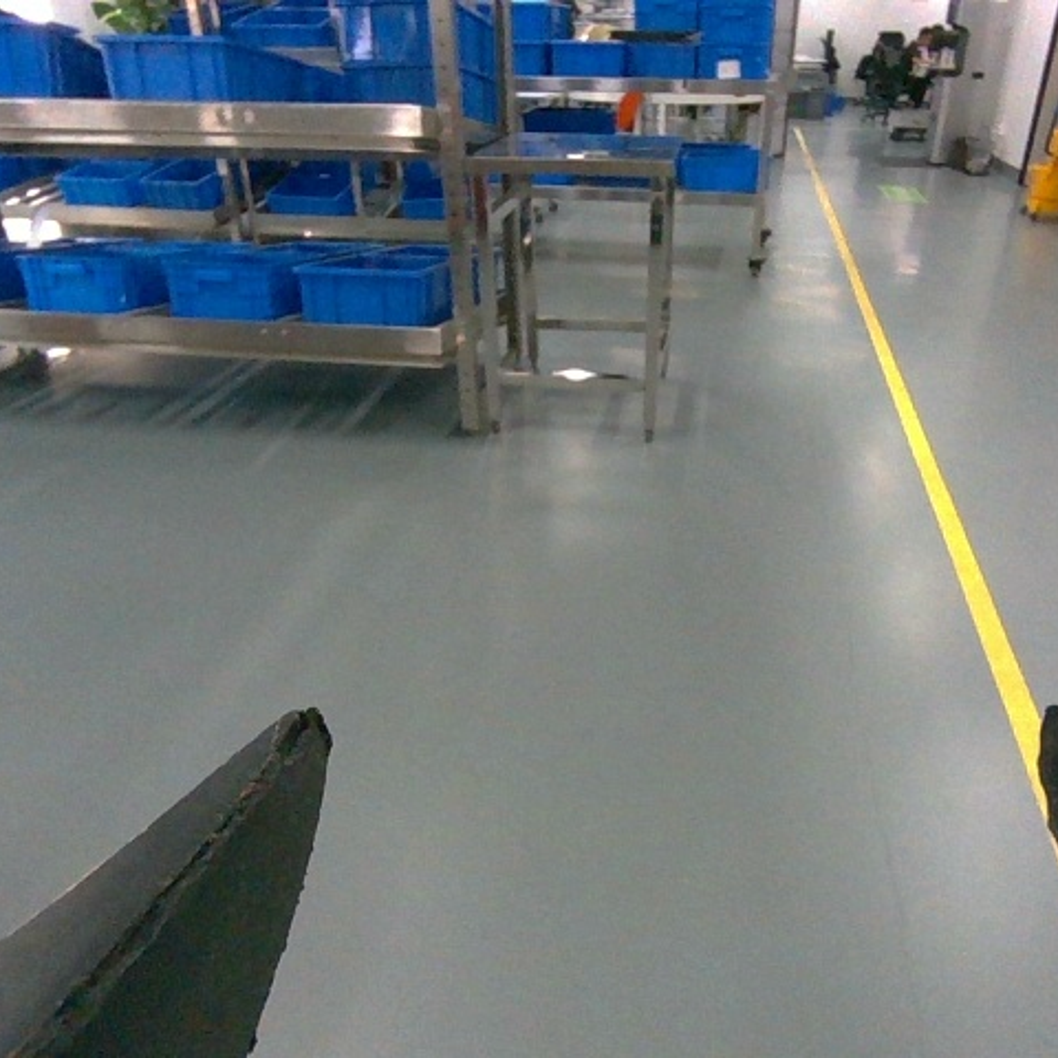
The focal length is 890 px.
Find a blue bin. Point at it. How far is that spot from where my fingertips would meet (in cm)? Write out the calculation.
Where the fingertips would meet: pixel (678, 748), depth ≈ 10.1 cm
Blue bin: pixel (336, 287), depth ≈ 234.5 cm
Ahead = object depth - fingertip depth = 234.5 - 10.1 = 224.4 cm
Right of the fingertips ≈ -70.7 cm
Down from the fingertips ≈ -71.5 cm
Distance = sqrt(ahead^2 + right^2 + down^2) = sqrt(224.4^2 + (-70.7)^2 + (-71.5)^2) = 245.9 cm
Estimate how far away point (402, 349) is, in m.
2.393
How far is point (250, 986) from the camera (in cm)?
8.4
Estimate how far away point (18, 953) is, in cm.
6.6
